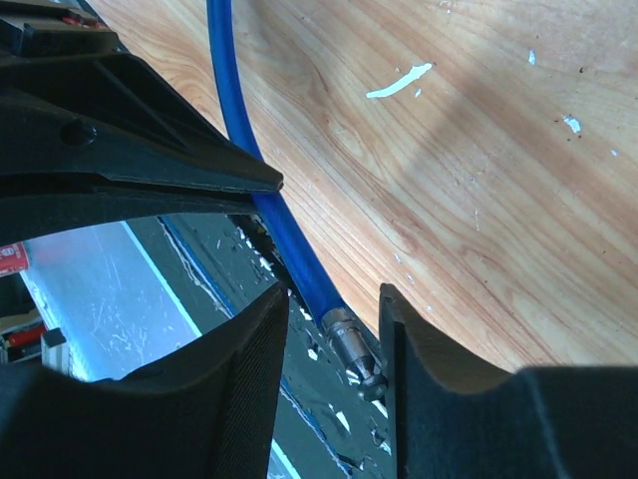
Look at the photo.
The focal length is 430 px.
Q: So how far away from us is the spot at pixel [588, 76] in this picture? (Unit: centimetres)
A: The camera is 12.8 cm from the spot at pixel [588, 76].
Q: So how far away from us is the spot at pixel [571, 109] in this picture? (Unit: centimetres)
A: The camera is 13.4 cm from the spot at pixel [571, 109].
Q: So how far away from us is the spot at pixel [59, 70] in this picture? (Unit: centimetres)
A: The camera is 14.0 cm from the spot at pixel [59, 70].
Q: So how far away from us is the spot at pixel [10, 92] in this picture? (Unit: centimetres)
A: The camera is 12.3 cm from the spot at pixel [10, 92].
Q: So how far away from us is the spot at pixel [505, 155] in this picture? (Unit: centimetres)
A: The camera is 15.3 cm from the spot at pixel [505, 155].
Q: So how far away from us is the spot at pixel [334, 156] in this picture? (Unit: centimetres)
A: The camera is 21.3 cm from the spot at pixel [334, 156].
